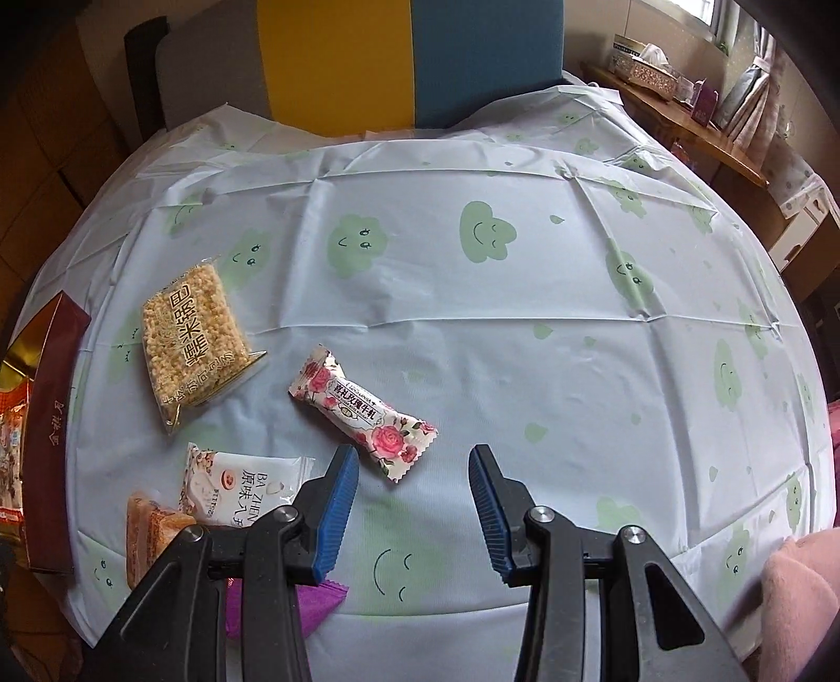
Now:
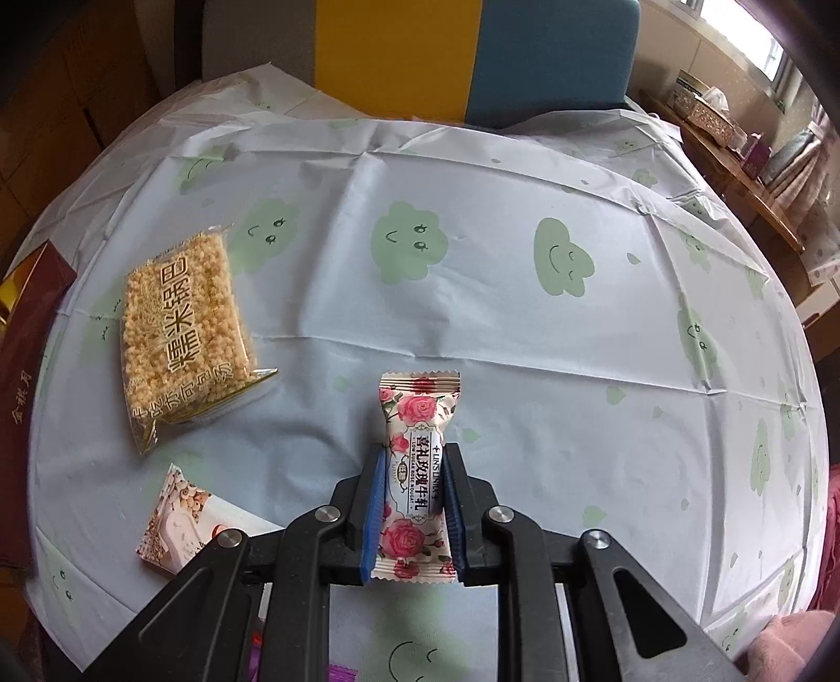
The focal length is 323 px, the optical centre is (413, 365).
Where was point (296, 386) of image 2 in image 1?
[282, 361]
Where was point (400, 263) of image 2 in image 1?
[351, 261]
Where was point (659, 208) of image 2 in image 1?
[587, 170]
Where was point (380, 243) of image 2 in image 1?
[334, 249]
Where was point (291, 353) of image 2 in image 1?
[275, 339]
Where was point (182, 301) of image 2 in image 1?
[190, 317]
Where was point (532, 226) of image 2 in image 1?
[458, 211]
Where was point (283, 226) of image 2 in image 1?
[259, 250]
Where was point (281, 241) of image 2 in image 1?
[259, 262]
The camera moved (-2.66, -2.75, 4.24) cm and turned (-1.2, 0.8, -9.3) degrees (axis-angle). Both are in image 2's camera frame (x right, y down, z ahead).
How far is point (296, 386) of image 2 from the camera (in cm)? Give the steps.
Match in image 1: (282, 361)
Lens distortion: too large to triangulate
Depth ≈ 13.8 cm
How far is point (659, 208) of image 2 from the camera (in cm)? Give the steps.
Match in image 1: (587, 170)
Lens distortion: too large to triangulate
Depth ≈ 21.9 cm
